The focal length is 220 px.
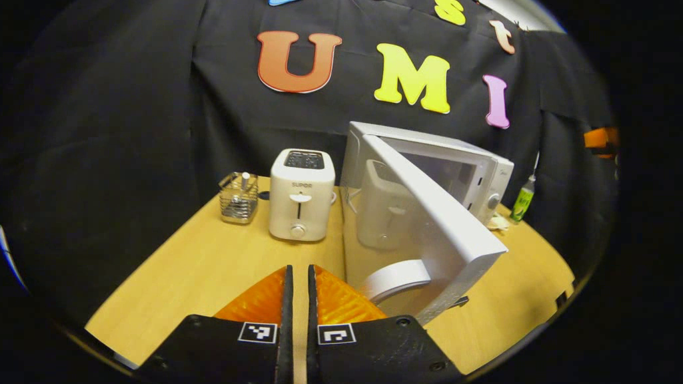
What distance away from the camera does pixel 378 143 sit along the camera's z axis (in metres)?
0.297

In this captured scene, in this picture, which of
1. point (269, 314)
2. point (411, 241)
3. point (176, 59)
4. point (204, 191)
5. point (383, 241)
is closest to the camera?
point (269, 314)

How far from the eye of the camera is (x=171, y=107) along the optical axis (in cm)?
46.5

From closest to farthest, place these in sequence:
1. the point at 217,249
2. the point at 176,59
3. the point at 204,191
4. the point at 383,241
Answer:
the point at 383,241 → the point at 217,249 → the point at 176,59 → the point at 204,191

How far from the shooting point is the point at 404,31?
0.600 m

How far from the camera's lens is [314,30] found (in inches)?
21.61

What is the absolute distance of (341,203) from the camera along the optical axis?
0.582 m

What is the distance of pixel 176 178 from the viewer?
569 millimetres

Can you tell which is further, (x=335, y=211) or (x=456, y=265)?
(x=335, y=211)

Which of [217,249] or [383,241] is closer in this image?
[383,241]

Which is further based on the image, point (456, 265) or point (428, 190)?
point (428, 190)

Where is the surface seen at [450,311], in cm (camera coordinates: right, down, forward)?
(19.0, 22.6, 27.0)

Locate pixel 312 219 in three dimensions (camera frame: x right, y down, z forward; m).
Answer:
(-0.052, 0.057, 0.382)

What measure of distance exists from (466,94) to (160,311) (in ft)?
3.914

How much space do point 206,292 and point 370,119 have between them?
2.453ft

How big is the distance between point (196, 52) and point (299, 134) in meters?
0.544

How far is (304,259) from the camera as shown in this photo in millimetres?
361

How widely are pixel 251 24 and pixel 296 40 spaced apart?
7.48 inches

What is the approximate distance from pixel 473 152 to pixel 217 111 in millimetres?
778

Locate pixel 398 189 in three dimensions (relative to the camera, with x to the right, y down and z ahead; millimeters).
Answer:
(48, -2, 174)

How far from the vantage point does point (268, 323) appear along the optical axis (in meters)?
0.074

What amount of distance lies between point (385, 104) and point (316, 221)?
0.577 metres

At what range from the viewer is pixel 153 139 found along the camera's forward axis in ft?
1.458
